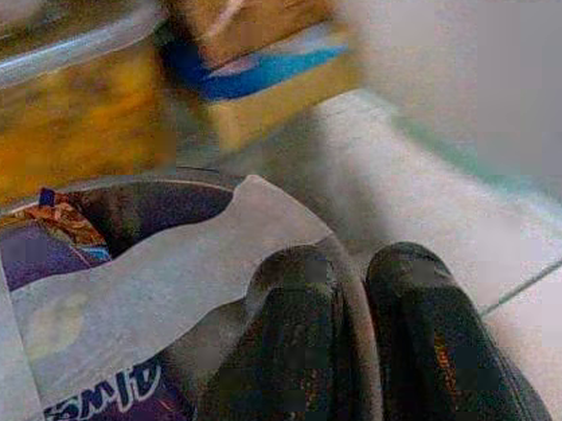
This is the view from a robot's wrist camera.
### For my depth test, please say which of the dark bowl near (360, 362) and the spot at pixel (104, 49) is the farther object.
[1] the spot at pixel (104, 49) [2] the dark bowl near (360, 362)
[1]

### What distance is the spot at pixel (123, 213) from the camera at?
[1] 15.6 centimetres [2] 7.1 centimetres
[1]

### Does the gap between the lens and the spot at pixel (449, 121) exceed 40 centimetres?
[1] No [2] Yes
[1]

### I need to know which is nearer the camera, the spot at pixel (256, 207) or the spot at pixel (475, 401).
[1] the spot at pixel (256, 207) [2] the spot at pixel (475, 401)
[2]

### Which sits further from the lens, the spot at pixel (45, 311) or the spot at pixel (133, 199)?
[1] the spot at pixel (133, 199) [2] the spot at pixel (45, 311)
[1]

